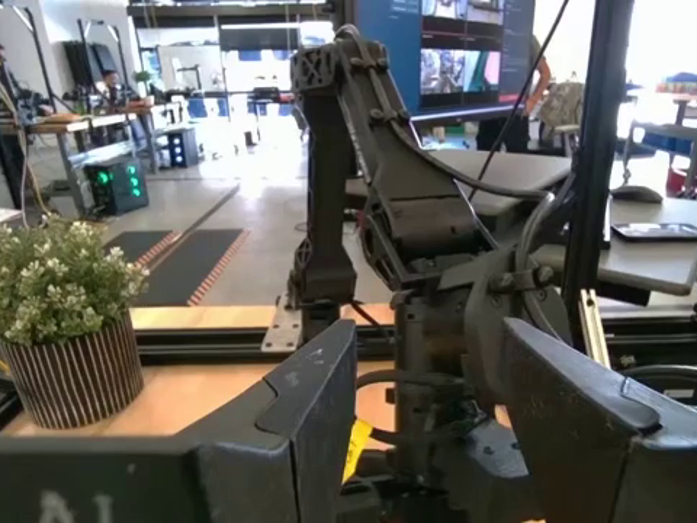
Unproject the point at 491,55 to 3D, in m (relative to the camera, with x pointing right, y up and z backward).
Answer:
(0.367, 0.526, -1.180)

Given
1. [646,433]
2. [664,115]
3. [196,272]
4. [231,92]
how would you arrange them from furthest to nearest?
[231,92]
[664,115]
[196,272]
[646,433]

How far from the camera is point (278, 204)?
4.71m

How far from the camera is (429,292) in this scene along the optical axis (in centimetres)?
27.3

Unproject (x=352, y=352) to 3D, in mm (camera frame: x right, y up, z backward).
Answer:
(1, -18, -95)

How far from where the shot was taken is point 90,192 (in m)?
4.41

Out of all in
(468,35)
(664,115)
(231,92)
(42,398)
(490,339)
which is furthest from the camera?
(231,92)

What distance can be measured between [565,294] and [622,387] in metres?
0.62

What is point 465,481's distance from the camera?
25.9 cm

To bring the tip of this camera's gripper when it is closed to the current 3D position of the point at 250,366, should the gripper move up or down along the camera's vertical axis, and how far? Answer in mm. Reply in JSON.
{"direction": "down", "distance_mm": 128}

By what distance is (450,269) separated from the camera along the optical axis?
26.0 centimetres

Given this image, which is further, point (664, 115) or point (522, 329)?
point (664, 115)

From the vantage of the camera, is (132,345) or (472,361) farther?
(132,345)

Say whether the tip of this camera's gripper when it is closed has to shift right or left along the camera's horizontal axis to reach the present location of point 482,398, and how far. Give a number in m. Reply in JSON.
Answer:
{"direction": "right", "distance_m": 0.048}

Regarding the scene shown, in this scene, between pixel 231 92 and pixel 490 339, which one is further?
pixel 231 92

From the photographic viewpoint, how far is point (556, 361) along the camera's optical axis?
79 mm

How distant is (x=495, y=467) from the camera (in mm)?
243

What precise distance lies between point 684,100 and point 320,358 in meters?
4.94

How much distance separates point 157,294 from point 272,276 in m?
0.68

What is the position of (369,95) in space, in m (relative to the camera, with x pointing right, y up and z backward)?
(0.017, 0.131, -0.371)

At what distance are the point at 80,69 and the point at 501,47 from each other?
4964 mm

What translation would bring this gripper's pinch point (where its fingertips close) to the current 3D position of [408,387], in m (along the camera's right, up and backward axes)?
(0.019, -0.057, -0.180)

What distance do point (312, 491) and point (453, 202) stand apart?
0.28 meters

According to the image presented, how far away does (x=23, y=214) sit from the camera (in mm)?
4045

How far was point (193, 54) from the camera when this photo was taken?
5143 mm

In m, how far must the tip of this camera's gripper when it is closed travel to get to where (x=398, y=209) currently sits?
0.21

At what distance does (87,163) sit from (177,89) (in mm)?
1405
